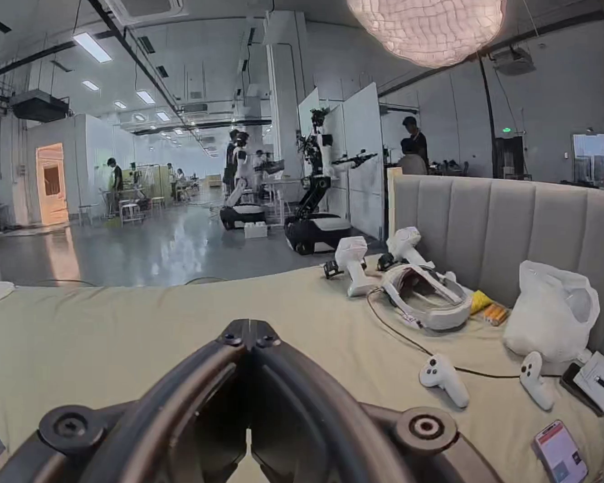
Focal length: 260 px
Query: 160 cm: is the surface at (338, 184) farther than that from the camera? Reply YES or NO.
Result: YES
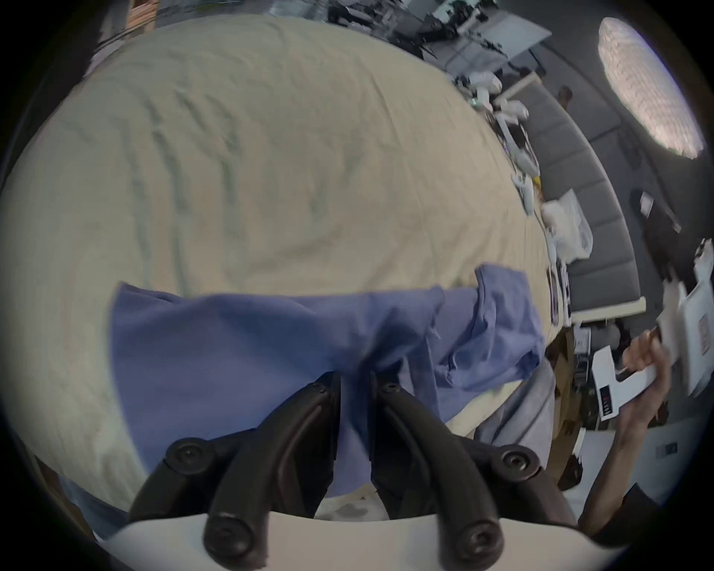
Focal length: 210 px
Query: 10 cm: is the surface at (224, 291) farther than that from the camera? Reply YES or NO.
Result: YES
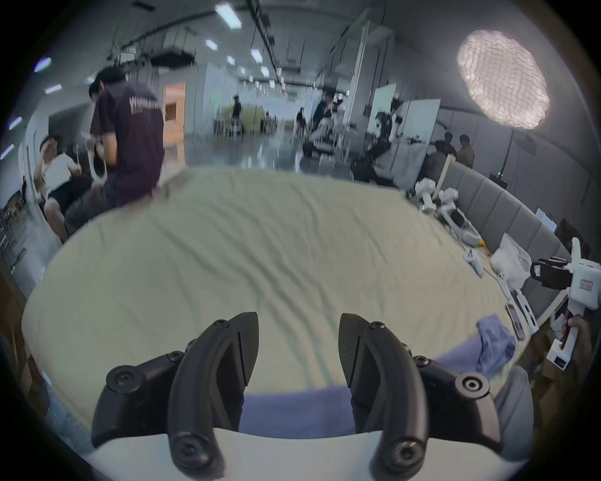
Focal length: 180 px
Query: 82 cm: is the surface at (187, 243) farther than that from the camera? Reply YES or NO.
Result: NO
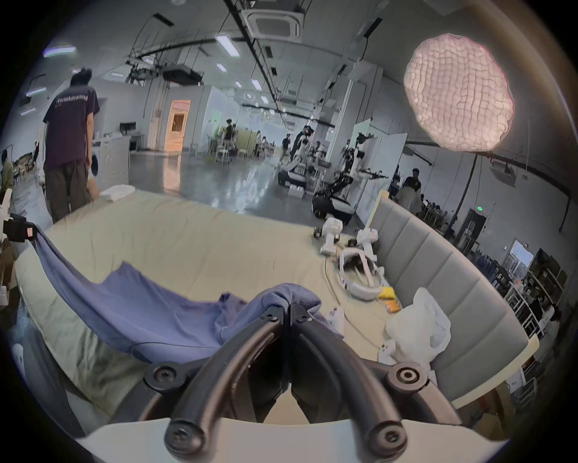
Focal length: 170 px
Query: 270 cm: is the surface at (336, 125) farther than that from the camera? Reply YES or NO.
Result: YES
